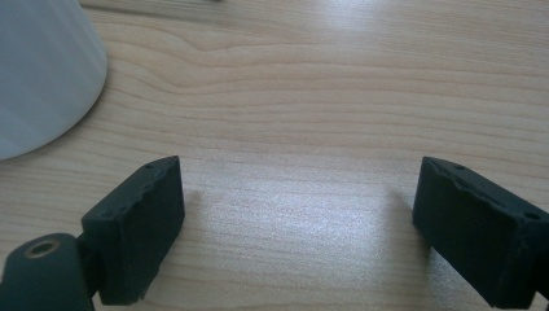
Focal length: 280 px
Which has the lower depth value, the point at (354,61) or the point at (207,144)?
the point at (207,144)
Which has the lower depth value, the point at (548,134) or the point at (159,231)?
the point at (159,231)
Is the point at (291,156) less than 6.3 centimetres away from where the picture was taken? True or false?
false
So how far is the point at (354,61) from the point at (548,134)? In centimeters, please. A rough figure will do.
9 centimetres
How far from the camera would you say the point at (320,166) is? In centimeters, please. A rough figure will do.
11 centimetres
Estimate the camera's range to the point at (262,178). In centimeters, please. A rough figure will do.
11 centimetres
